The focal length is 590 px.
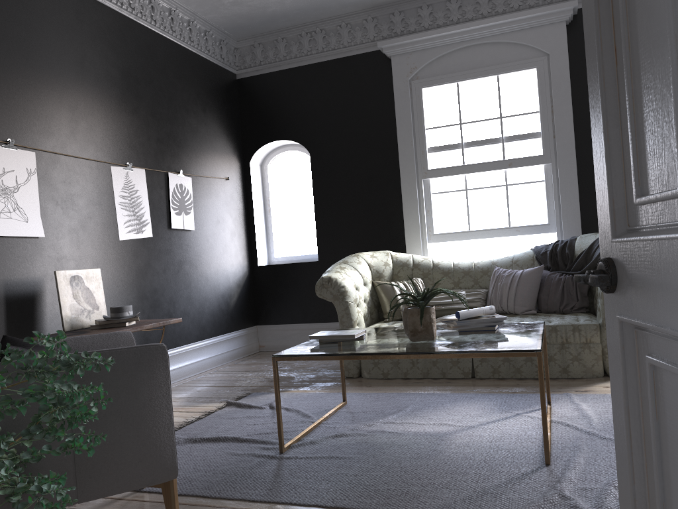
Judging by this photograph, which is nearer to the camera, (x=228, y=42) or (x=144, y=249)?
(x=144, y=249)

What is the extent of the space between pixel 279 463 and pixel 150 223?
326 centimetres

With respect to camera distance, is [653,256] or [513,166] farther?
[513,166]

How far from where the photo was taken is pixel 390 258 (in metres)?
6.06

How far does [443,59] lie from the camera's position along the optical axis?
646 cm

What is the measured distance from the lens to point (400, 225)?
6.79m

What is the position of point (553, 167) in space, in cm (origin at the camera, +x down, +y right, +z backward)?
(-103, 223, -609)

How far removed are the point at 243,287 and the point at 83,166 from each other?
9.06 feet

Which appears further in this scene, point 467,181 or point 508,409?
point 467,181

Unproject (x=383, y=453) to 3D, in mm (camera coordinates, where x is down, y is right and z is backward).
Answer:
(1015, 239, -3184)

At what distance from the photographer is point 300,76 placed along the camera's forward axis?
23.5 feet

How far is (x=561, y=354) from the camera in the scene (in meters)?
4.66

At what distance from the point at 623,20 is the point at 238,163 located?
650cm

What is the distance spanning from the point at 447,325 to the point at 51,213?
10.3 feet

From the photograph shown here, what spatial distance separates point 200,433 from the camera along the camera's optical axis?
3.87 m

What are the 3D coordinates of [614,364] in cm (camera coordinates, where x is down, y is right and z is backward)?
(22, 61, -131)

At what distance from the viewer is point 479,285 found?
5.80 m

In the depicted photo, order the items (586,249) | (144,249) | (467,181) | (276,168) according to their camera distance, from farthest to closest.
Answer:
1. (276,168)
2. (467,181)
3. (144,249)
4. (586,249)

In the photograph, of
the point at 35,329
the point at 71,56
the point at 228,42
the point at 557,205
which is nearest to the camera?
the point at 35,329

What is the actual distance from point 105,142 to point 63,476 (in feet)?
12.9

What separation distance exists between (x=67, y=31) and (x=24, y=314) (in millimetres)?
2354

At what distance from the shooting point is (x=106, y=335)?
290 cm

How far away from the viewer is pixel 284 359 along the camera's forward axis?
329 centimetres
